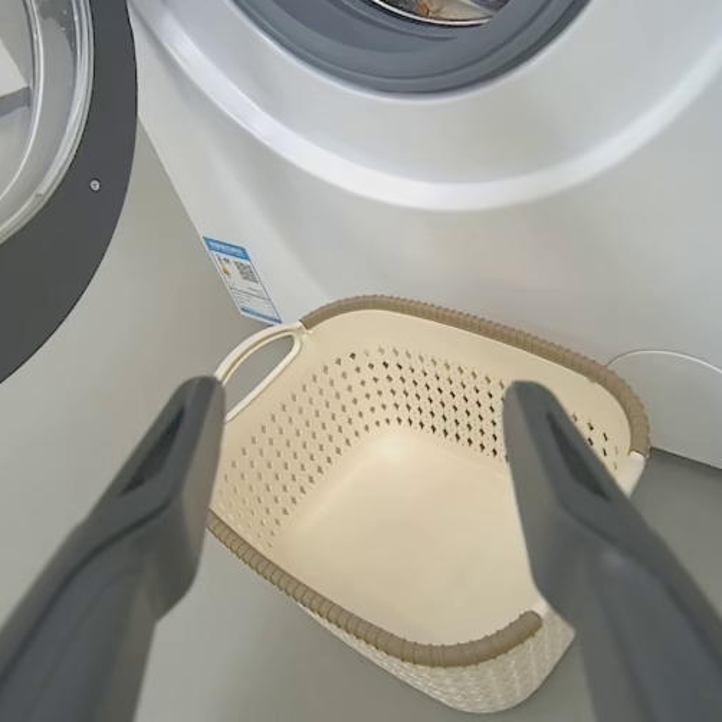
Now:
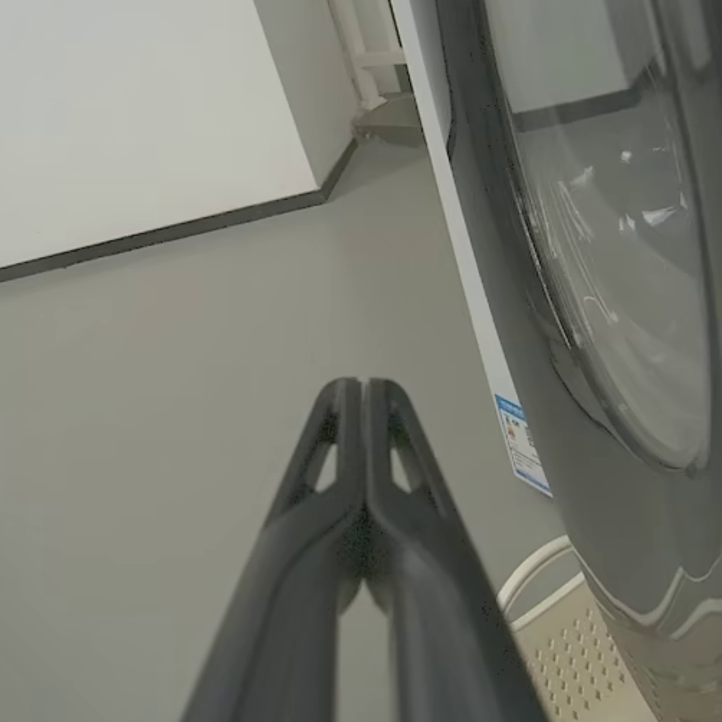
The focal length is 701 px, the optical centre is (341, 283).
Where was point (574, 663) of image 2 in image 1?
[285, 442]
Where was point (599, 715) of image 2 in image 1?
[317, 483]
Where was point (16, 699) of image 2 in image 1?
out of view
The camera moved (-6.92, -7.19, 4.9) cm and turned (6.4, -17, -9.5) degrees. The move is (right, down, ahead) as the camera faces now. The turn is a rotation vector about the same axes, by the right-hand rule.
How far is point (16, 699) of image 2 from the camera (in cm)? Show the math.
Same point in image 1: out of view, so can't triangulate
Estimated depth ≈ 65.7 cm
